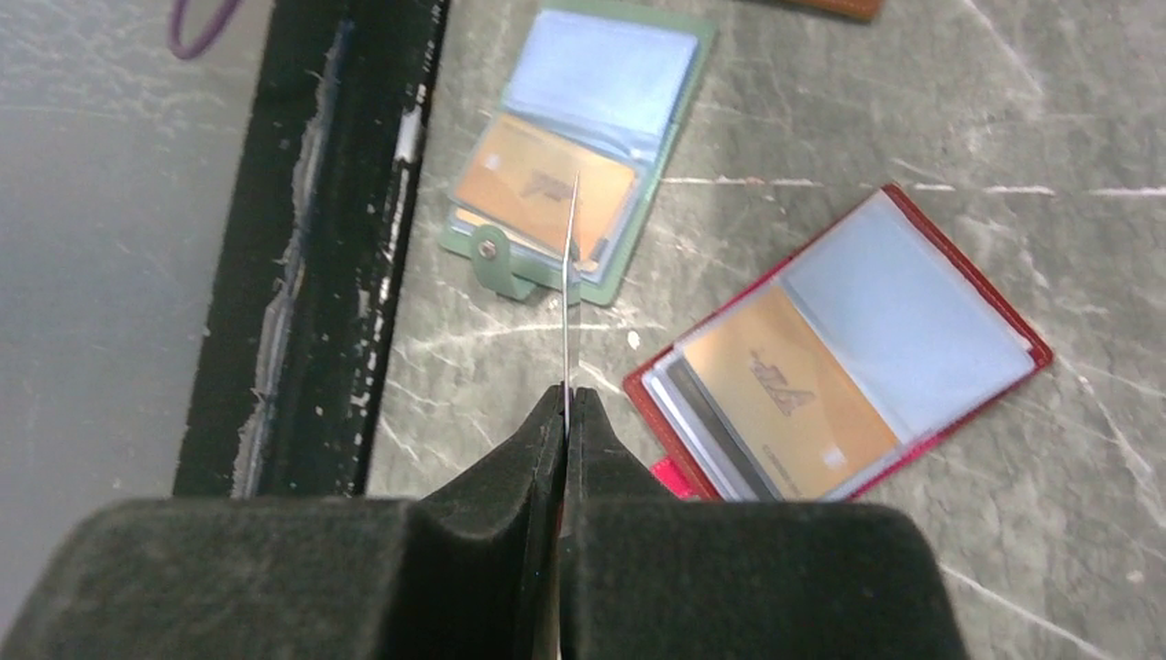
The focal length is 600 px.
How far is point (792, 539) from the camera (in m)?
0.032
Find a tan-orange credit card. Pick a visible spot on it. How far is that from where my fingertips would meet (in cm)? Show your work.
Where the fingertips would meet: pixel (570, 402), depth ≈ 14.9 cm
Tan-orange credit card: pixel (816, 433), depth ≈ 25.8 cm
Forward = object depth - fingertip depth = 25.8 - 14.9 = 10.9 cm
Right of the fingertips ≈ 10.2 cm
Down from the fingertips ≈ 2.7 cm
Distance = sqrt(forward^2 + right^2 + down^2) = sqrt(10.9^2 + 10.2^2 + 2.7^2) = 15.2 cm
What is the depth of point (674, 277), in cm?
29.9
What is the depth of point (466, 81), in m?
0.346
